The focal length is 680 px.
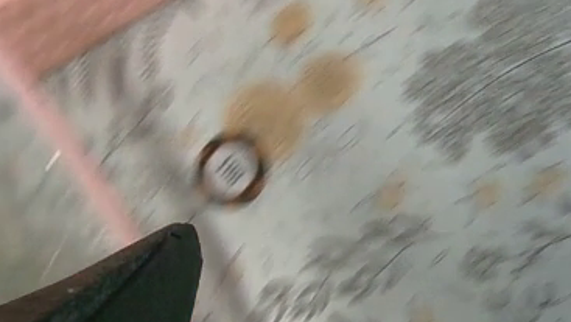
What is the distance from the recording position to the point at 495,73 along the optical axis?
32.1 centimetres

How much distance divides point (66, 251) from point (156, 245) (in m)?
0.274

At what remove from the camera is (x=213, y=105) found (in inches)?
14.56

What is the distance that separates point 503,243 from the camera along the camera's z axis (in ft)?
1.021

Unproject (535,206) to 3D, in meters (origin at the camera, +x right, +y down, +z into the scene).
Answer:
(0.120, 0.022, 0.308)

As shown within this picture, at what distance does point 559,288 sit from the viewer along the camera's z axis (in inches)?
11.82

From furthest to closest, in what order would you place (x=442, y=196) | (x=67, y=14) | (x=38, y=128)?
(x=38, y=128) → (x=67, y=14) → (x=442, y=196)

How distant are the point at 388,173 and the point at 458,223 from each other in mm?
43

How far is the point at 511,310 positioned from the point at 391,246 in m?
0.065

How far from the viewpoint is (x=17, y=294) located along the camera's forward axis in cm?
39.6

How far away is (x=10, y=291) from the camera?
15.66 inches

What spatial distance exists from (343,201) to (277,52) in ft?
0.286

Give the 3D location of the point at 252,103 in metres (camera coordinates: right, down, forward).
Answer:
(-0.016, -0.030, 0.362)

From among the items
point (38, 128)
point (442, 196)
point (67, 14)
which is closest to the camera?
point (442, 196)

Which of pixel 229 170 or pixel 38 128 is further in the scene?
pixel 38 128

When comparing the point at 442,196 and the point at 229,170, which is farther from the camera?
the point at 229,170

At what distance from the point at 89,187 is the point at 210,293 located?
0.092 metres

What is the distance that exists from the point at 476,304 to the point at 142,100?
0.209 metres

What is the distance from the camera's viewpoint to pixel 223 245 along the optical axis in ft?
1.177

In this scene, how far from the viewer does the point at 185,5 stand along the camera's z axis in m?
0.382

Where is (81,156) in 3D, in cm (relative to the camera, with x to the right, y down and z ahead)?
(-11.0, -0.3, 39.2)

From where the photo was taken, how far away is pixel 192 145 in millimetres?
371
